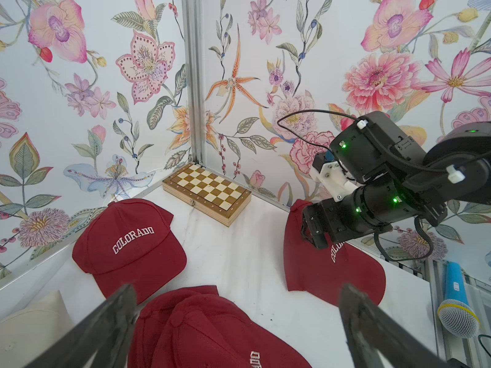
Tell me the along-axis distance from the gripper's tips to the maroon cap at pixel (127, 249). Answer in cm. Around 23.9 centimeters to go.
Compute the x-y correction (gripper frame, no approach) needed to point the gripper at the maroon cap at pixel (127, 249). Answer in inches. You'd move 8.5 inches left and 8.2 inches down.
